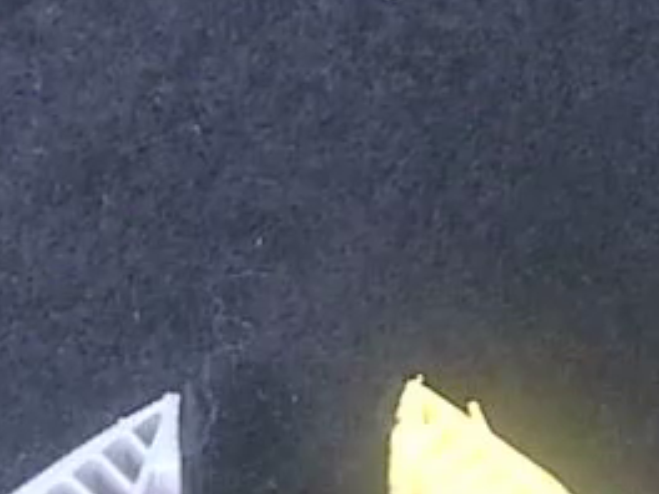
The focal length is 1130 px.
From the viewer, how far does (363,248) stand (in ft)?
0.49

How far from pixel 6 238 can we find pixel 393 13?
0.190 feet

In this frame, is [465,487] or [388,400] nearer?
[465,487]

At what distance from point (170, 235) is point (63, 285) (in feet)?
0.05

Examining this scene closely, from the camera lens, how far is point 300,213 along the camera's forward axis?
147 mm

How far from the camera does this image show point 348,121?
14.9cm

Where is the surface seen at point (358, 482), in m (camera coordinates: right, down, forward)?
(0.004, 0.031, 0.148)

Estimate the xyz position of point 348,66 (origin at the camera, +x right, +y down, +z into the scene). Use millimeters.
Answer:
(2, -24, 149)

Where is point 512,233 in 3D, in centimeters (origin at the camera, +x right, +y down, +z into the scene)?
(2.5, -0.2, 15.6)

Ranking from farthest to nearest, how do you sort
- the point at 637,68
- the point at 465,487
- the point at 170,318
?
the point at 637,68 → the point at 170,318 → the point at 465,487

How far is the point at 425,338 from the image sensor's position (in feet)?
0.50

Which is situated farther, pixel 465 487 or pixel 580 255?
pixel 580 255

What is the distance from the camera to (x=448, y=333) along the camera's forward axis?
6.01 inches

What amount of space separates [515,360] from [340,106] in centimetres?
4.2

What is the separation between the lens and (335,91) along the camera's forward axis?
149 mm

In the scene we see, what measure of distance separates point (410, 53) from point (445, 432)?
0.05 m

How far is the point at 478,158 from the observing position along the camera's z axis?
15.5 centimetres

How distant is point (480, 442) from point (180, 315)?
4.1 centimetres

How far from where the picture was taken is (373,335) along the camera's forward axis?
149 mm

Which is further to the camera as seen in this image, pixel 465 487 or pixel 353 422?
pixel 353 422

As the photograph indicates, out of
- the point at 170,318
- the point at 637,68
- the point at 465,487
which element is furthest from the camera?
the point at 637,68

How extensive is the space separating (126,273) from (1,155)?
2.0 centimetres

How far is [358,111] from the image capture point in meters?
0.15
